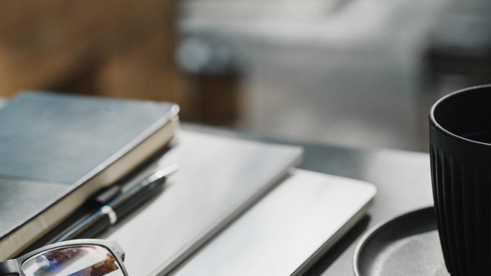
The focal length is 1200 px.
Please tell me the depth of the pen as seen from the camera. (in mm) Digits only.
659
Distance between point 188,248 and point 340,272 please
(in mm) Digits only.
82
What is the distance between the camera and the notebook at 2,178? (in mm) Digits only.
679
